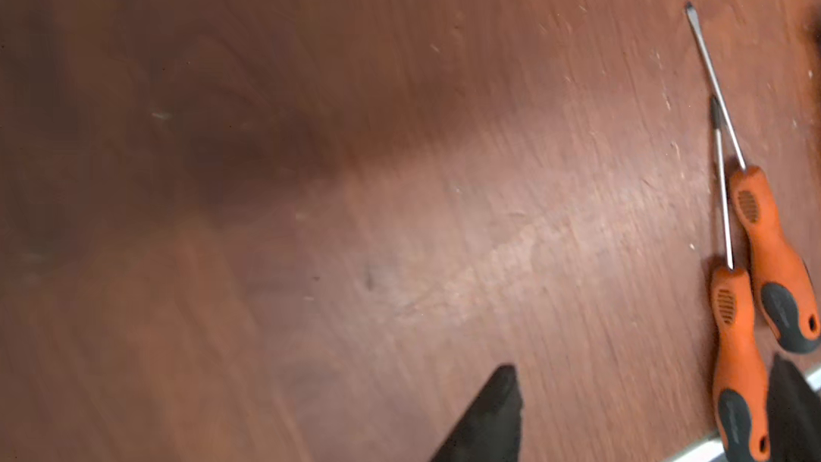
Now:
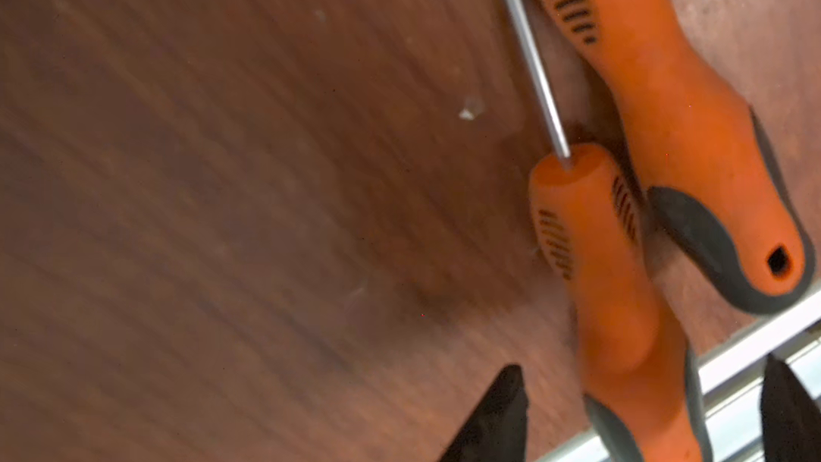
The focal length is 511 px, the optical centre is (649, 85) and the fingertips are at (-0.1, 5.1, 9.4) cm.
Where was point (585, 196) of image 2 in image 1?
[742, 283]
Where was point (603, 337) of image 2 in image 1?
[739, 354]
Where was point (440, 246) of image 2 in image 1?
[668, 306]
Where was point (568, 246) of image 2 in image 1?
[732, 306]
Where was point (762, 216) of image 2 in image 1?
[807, 300]
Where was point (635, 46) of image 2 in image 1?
[768, 225]
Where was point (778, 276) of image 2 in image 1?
[811, 330]
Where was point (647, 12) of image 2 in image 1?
[773, 214]
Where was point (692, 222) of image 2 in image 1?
[781, 298]
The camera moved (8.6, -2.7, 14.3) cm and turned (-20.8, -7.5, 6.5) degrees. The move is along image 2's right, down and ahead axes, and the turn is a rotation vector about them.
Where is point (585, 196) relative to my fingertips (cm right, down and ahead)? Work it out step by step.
Match in image 1: (742, 283)
Lens distortion: small
With the camera's turn undone = (742, 283) rotated by (20.8, 7.5, -6.5) degrees = (816, 77)
Shift in x = 816 − 585 = 231 px
Pixels from centre = 816 − 649 = 167 px
Depth = (focal length × move right − pixels from centre × move ahead) ÷ shift = (511 × 8.6 − 167 × 14.3) ÷ 231 = (4394.6 − 2388.1) ÷ 231 = 2006.5 ÷ 231 = 8.7 cm
Right of the camera = (x − centre x) × depth ÷ focal length = (585 − 649) × 8.7 ÷ 511 = -1.1 cm
Down from the camera = (y − centre y) × depth ÷ focal length = (196 − 85) × 8.7 ÷ 511 = 1.9 cm
Offset = (right, down, depth) − fingertips = (-1.1, 1.9, 8.7) − (-0.1, 5.1, 9.4) = (-1.0, -3.2, -0.7) cm
Between the fingers? no
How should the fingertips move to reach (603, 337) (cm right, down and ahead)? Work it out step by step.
Match in image 1: (739, 354)
Lens distortion: small
With the camera's turn undone = (739, 354) rotated by (20.8, 7.5, -6.5) degrees = (815, 138)
Shift in x = 815 − 603 = 212 px
Pixels from centre = 815 − 649 = 166 px
Depth = (focal length × move right − pixels from centre × move ahead) ÷ shift = (511 × 8.6 − 166 × 14.3) ÷ 212 = (4394.6 − 2373.8) ÷ 212 = 2020.8 ÷ 212 = 9.5 cm
Right of the camera ≈ -0.9 cm
Down from the camera ≈ 4.4 cm
Offset = (right, down, depth) − fingertips = (-0.9, 4.4, 9.5) − (-0.1, 5.1, 9.4) = (-0.8, -0.7, 0.1) cm
Between the fingers? yes
